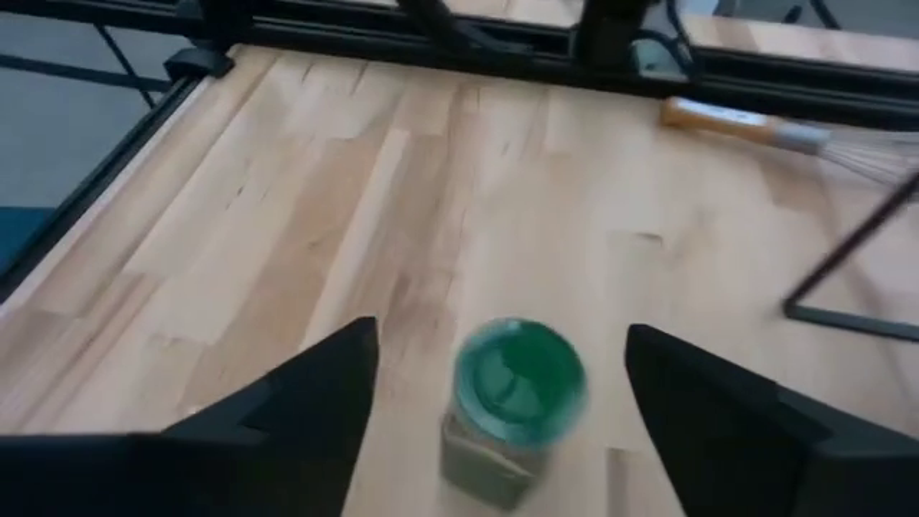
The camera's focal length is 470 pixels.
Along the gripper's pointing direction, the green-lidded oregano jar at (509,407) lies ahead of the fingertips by 29 mm.
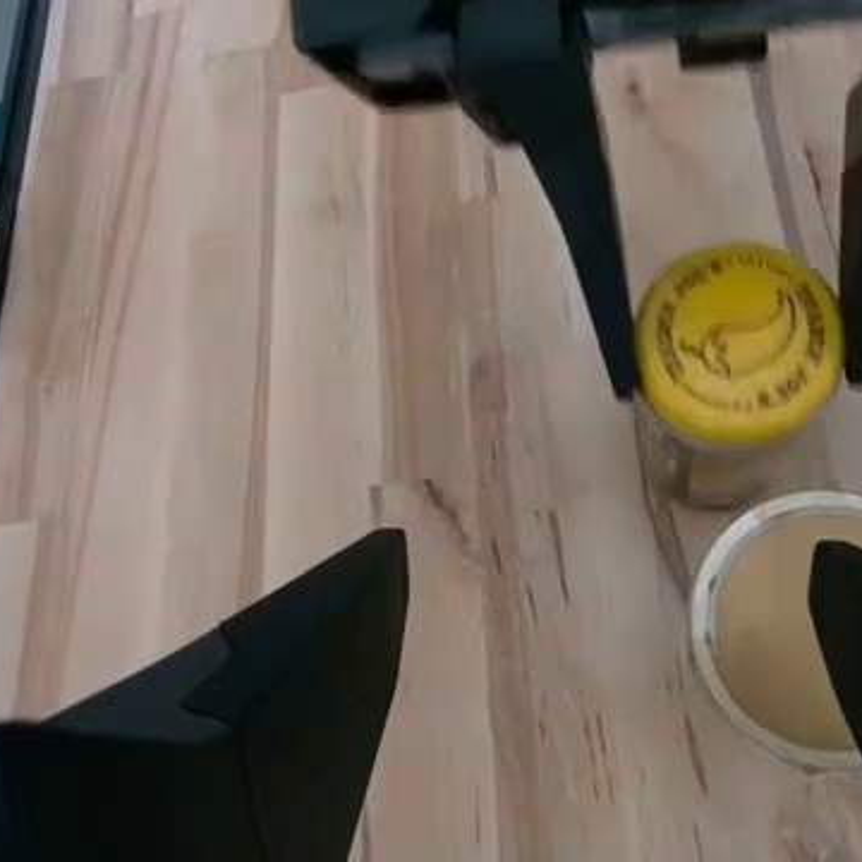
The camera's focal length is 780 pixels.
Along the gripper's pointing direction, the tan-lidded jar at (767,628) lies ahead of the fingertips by 46 mm.
